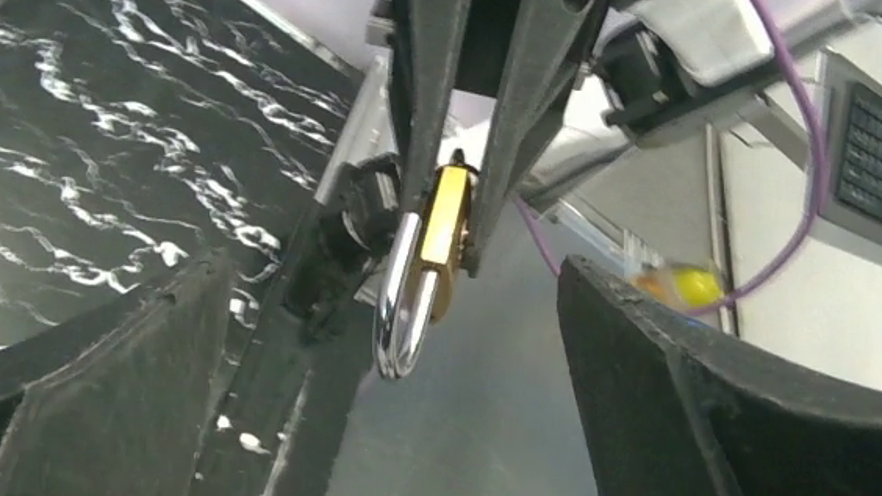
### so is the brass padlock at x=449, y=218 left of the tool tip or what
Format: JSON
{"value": false}

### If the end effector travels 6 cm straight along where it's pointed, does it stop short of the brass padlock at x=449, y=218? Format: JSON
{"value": false}

